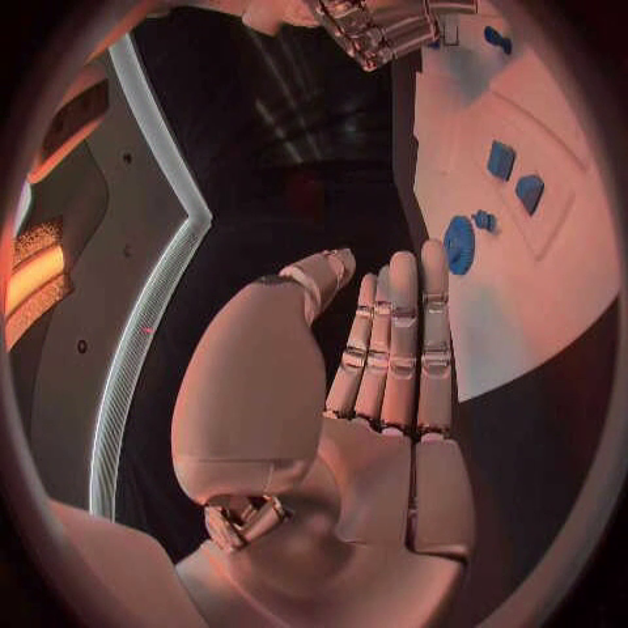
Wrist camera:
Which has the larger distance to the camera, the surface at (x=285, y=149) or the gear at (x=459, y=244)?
The surface at (x=285, y=149)
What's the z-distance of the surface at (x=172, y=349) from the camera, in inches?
About 34 in
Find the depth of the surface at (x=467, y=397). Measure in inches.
About 7 in
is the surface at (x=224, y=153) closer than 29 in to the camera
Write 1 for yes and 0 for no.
0
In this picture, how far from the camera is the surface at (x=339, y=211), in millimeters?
About 912 mm
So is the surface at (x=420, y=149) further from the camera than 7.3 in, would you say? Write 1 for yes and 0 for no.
1
